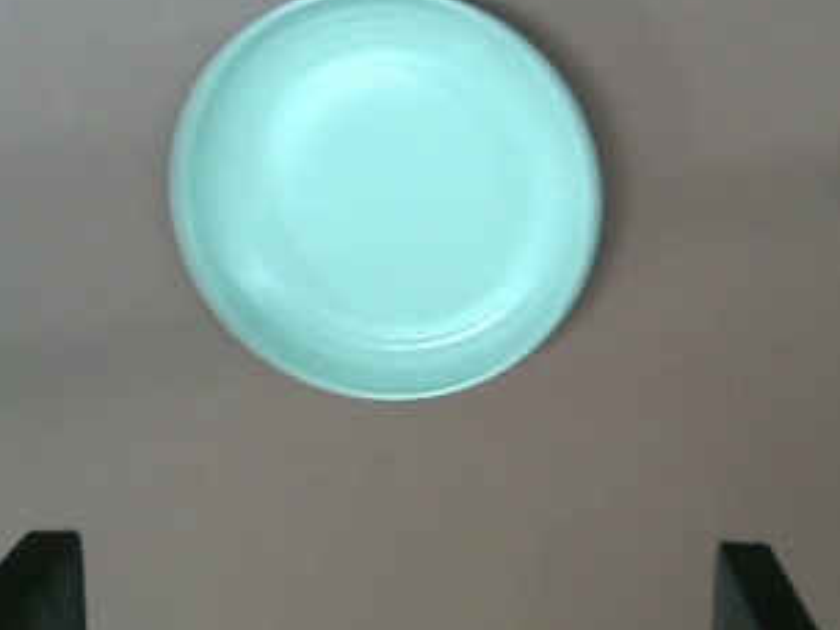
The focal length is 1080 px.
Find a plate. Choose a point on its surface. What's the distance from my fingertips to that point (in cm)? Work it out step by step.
Where the fingertips would meet: pixel (403, 593), depth: about 16.4 cm
Plate: pixel (385, 183), depth: about 51.9 cm
Forward = object depth - fingertip depth = 51.9 - 16.4 = 35.5 cm
Right of the fingertips: about -3.1 cm
Down from the fingertips: about -6.5 cm
Distance = sqrt(forward^2 + right^2 + down^2) = sqrt(35.5^2 + (-3.1)^2 + (-6.5)^2) = 36.2 cm
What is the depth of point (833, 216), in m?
0.502
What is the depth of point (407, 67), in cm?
50.4
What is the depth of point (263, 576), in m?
0.587
